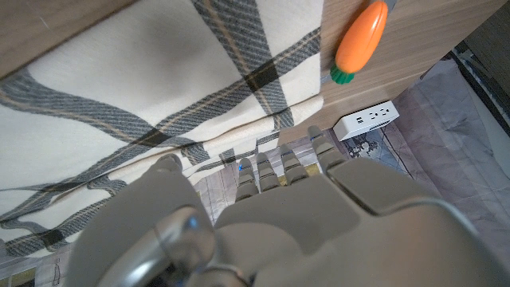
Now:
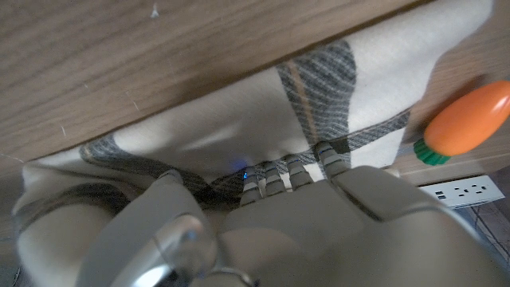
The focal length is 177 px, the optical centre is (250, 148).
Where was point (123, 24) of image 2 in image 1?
out of view
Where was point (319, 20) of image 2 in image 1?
out of view
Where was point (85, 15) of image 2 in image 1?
out of view
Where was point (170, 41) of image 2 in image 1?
out of view
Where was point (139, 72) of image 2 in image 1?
out of view
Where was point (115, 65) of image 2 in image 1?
out of view
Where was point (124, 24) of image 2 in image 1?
out of view
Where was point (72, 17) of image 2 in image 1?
out of view
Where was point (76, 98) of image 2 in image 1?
out of view
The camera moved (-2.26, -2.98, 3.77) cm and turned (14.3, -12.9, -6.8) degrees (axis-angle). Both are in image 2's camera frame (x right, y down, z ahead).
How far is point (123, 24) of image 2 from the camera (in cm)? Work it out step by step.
Same point in image 1: out of view, so can't triangulate
Estimated depth ≈ 7.4 cm
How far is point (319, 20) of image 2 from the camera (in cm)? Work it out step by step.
Same point in image 1: out of view, so can't triangulate
Estimated depth ≈ 8.0 cm
